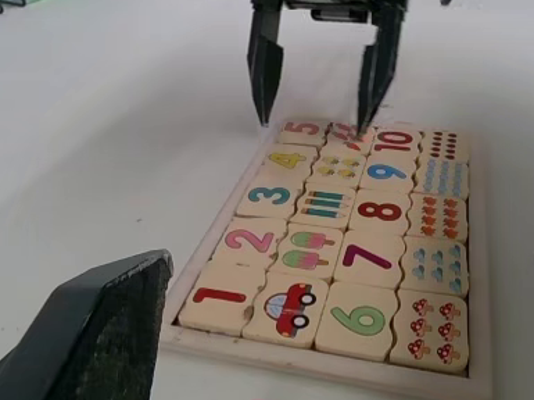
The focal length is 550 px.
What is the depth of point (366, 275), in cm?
23.7
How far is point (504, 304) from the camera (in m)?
0.228
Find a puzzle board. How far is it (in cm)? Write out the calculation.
Location: (337, 268)
Edge pixels: (213, 224), (487, 273)
Size in the image = sqrt((487 - 213)^2 + (273 - 224)^2) = 278 px
True size ≈ 12.9 cm
Depth = focal length * true size / size in the image = 550 * 12.9 / 278 = 25.5 cm
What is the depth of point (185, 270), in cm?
24.4
